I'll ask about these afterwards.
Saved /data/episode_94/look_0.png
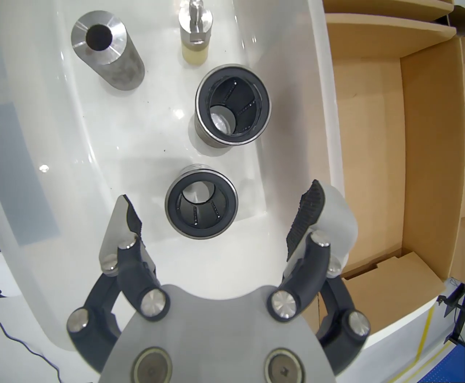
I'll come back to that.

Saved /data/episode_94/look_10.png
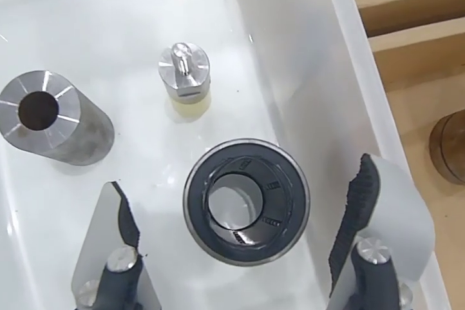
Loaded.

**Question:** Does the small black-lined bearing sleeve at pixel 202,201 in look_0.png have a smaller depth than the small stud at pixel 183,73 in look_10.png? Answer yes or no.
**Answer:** no

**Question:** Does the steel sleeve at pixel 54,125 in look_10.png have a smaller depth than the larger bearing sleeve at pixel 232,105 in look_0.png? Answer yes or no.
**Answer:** yes

